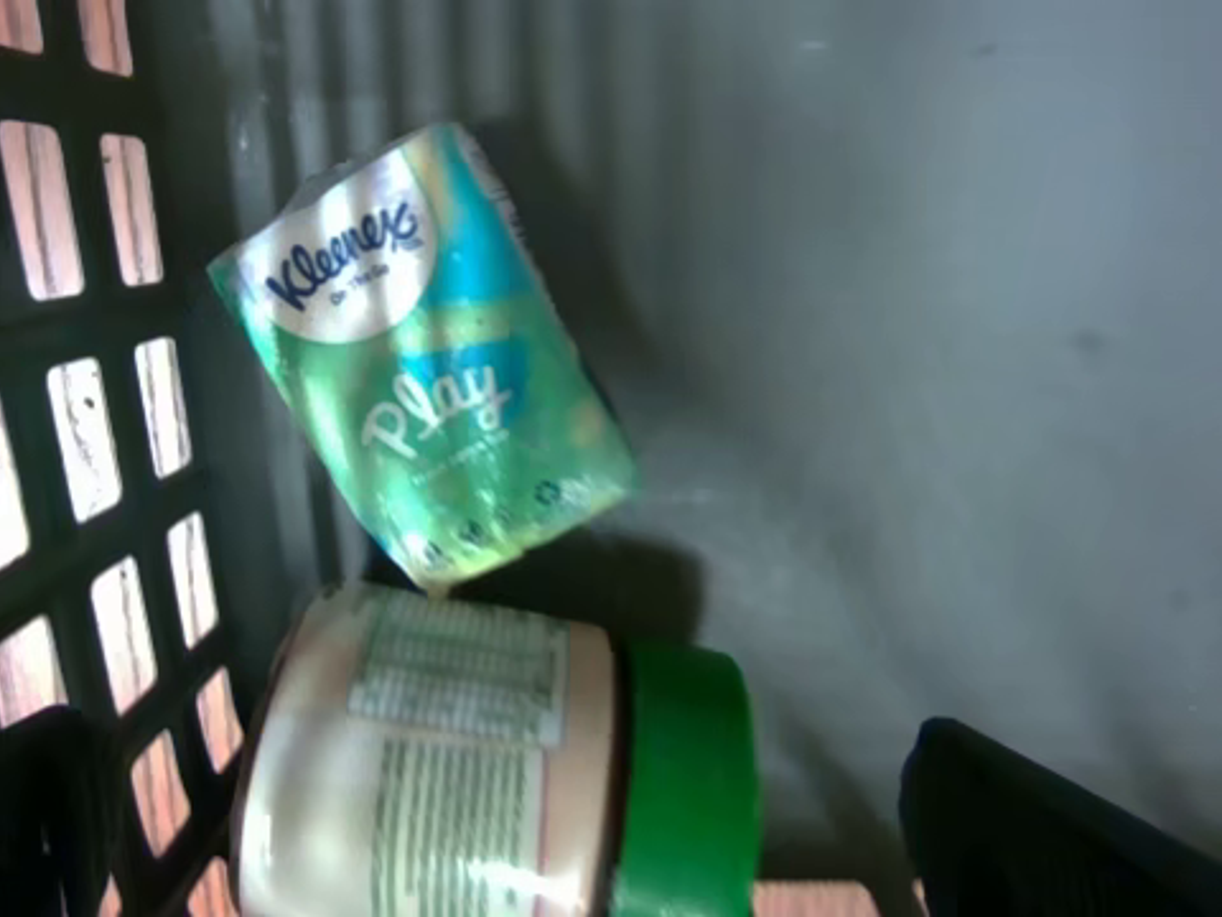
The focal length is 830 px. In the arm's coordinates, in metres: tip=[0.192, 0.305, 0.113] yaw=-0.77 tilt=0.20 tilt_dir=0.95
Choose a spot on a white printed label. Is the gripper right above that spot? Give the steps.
White printed label: pixel (337, 268)
Spot straight below the gripper: (519, 558)
Error right in the image: about -0.032 m
Error up in the image: about 0.052 m
Image right, in the arm's axes = (cos(yaw), sin(yaw)) = (cos(-0.77), sin(-0.77)) = (0.718, -0.696)
Image up, in the arm's axes = (-sin(yaw), cos(yaw)) = (0.696, 0.718)
Move = error right * image right + error up * image up = -0.032 * (0.718, -0.696) + 0.052 * (0.696, 0.718) = (0.013, 0.060) m
Target = tip + move = (0.192, 0.305) + (0.013, 0.060) = (0.205, 0.365) m
Length of the move = sqrt(0.013^2 + 0.060^2) = 0.061 m
Lined up (within 0.02 m)? 0.061 >= 0.02, so no
